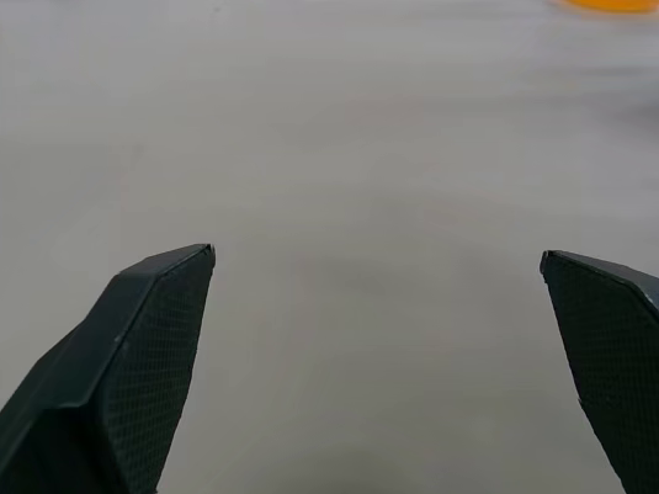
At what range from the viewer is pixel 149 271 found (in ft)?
0.26

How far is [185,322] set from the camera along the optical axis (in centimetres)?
8.5

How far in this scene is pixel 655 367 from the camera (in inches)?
2.59

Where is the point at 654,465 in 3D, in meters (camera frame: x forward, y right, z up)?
(0.066, 0.045, -0.030)

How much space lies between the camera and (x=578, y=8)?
17.45 inches

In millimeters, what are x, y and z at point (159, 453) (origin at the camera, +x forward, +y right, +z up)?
(74, -25, -31)

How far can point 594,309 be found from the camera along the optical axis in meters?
0.08

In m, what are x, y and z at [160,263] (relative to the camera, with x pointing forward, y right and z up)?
(0.084, -0.029, -0.003)

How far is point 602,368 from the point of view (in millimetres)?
78

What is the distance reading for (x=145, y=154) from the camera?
9.12 inches

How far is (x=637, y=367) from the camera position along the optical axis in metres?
0.07

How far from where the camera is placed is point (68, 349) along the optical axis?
6.3 cm
